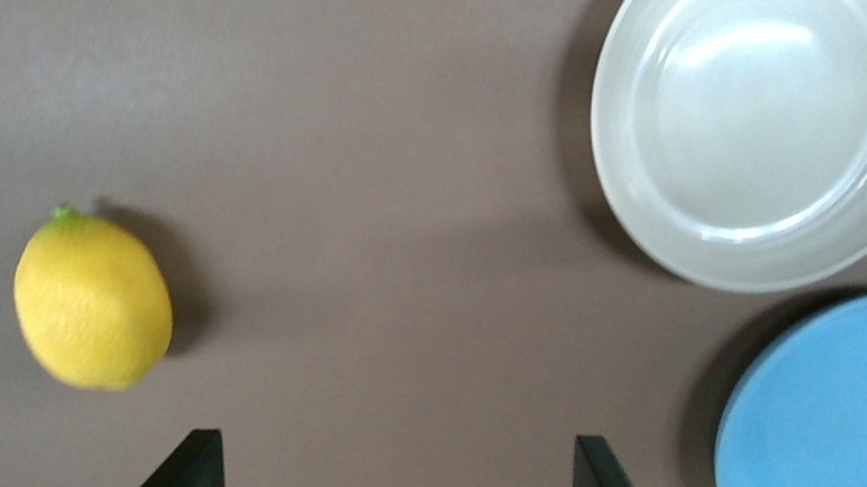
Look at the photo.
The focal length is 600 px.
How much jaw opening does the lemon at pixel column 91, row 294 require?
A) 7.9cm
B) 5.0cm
A)

